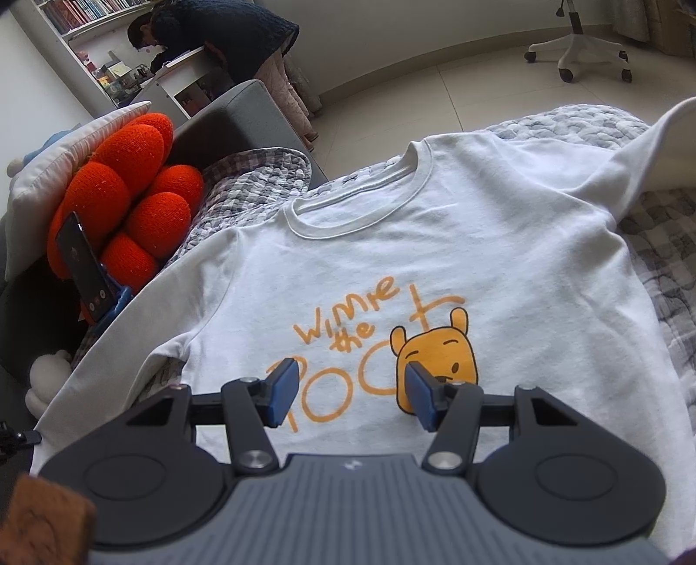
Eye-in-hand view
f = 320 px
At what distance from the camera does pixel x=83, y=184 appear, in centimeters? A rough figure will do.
Roughly 35 cm.
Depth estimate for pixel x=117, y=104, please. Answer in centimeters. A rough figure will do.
Roughly 88 cm.
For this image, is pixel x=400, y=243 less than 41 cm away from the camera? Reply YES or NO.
YES.
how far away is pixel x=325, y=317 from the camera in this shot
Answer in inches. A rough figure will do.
Roughly 9 in.
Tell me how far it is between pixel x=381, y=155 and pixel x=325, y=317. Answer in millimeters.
Roughly 1069 mm.
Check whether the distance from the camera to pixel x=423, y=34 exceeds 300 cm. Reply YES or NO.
NO.
